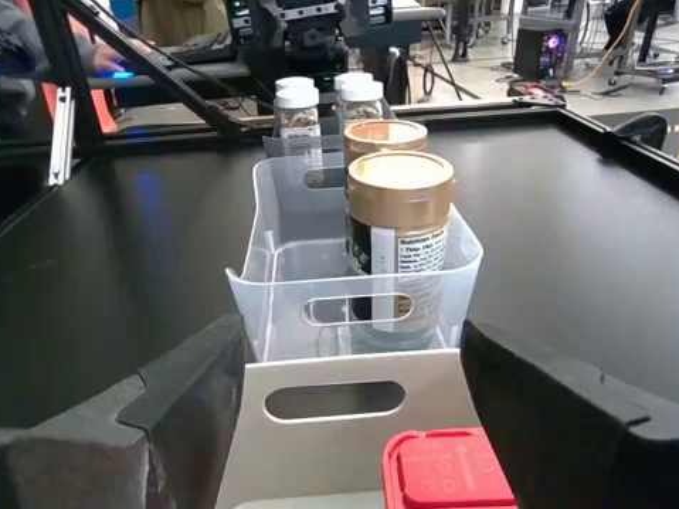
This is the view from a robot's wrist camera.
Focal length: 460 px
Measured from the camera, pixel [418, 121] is 0.749 m away.
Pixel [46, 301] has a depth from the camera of 0.360 m.
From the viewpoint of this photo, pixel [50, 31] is 0.608 m away.
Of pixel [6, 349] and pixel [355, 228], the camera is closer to pixel [355, 228].
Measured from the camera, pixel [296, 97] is 0.481 m away.
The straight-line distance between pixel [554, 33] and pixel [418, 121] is 3.436 m.
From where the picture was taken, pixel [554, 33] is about 3.502 m away.
